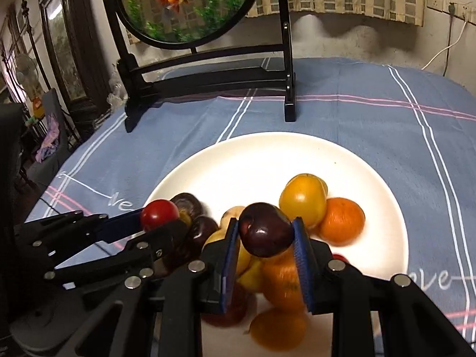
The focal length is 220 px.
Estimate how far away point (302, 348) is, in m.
0.124
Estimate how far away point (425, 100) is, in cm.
31.7
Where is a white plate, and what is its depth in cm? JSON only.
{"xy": [270, 164], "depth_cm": 25.5}
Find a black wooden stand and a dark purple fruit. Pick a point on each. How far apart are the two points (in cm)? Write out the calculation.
Black wooden stand: pixel (213, 78), depth ≈ 38.5 cm
Dark purple fruit: pixel (266, 228), depth ≈ 10.3 cm
Difference across the image ≈ 22.4 cm
Depth difference = 38.5 - 10.3 = 28.2 cm
Total distance = √(difference across the image² + depth difference²) = √(22.4² + 28.2²) = 36.0 cm
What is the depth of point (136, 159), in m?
0.314
